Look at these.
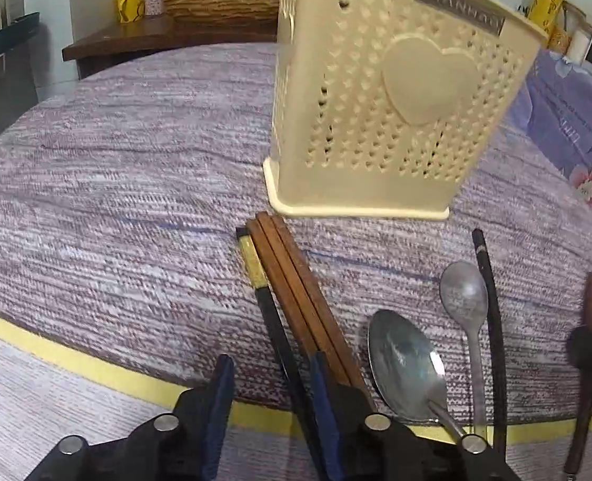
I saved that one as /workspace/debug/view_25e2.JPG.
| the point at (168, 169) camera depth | 0.209 meters |
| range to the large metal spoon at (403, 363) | 0.126 meters |
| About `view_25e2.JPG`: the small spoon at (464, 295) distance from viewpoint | 0.162 meters |
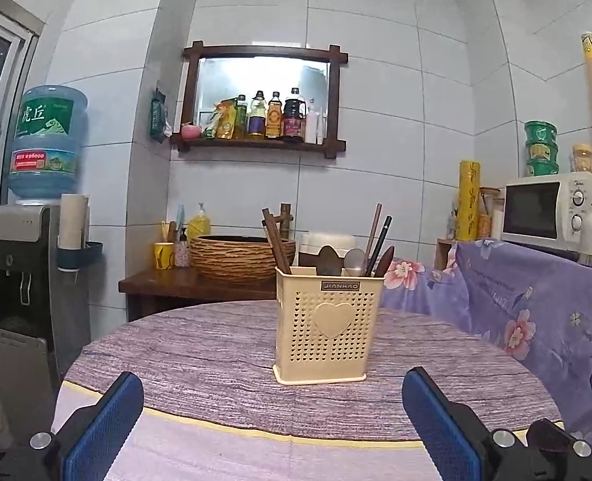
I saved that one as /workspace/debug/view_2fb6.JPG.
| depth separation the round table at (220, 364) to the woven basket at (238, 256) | 0.550 meters |
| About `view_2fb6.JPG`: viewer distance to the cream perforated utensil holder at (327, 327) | 0.412 meters |
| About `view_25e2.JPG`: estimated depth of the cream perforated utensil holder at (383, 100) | 0.145 meters |
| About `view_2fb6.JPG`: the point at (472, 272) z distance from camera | 1.115 meters |
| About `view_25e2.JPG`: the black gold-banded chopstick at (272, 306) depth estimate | 0.146 meters |
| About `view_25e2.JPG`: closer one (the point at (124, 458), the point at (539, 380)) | The point at (124, 458) |
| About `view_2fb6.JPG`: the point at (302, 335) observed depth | 0.407 meters |
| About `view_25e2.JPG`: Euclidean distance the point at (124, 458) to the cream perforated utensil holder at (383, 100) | 0.170 meters |
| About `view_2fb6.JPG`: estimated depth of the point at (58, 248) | 0.783 meters |
